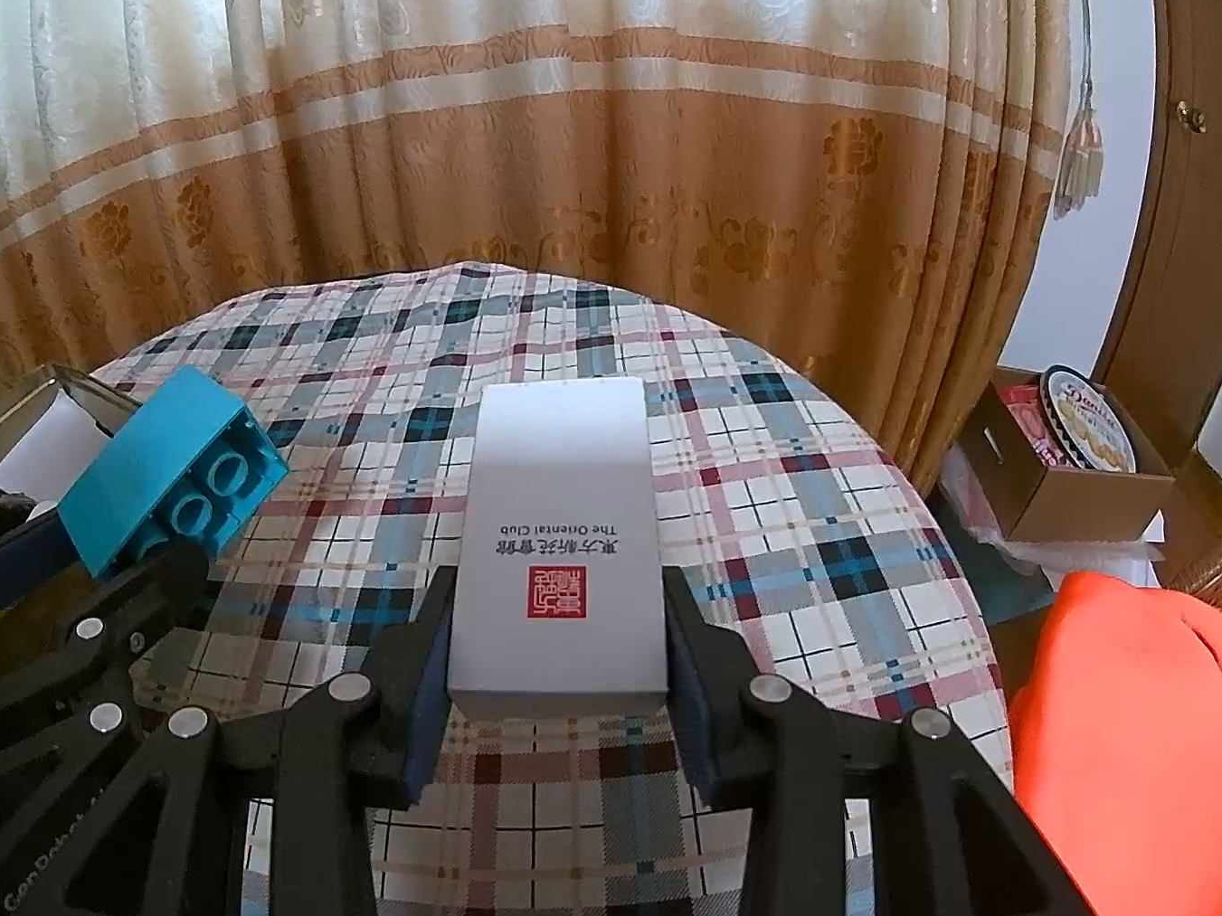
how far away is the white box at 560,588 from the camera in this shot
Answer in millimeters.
101 millimeters
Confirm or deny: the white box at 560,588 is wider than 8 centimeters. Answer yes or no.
no
